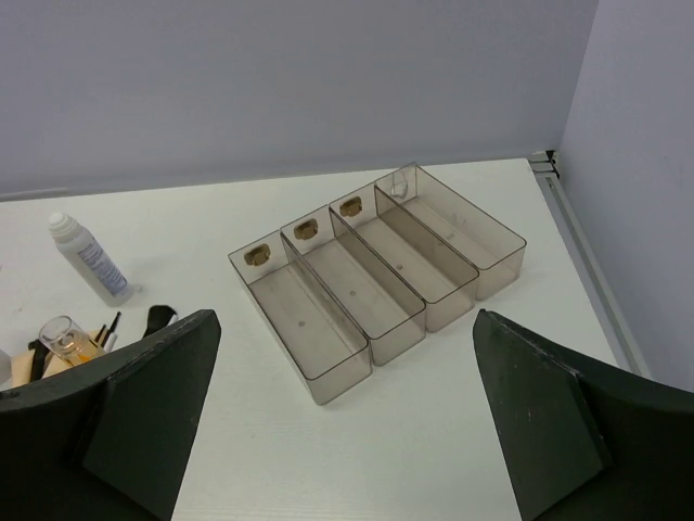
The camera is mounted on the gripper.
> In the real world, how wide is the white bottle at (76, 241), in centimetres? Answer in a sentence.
The estimated width of the white bottle at (76, 241) is 4 centimetres.
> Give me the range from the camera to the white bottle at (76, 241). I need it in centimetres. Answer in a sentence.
From the viewpoint of this photo, the white bottle at (76, 241) is 54 centimetres away.
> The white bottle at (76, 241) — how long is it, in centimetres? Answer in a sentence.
In the real world, the longest dimension of the white bottle at (76, 241) is about 15 centimetres.
